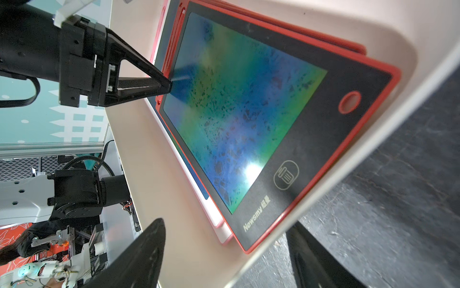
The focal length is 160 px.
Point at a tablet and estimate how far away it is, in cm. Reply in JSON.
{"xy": [273, 97], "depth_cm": 10.8}
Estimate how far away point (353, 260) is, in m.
0.111
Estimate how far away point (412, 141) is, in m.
0.092
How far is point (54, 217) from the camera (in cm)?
28.8
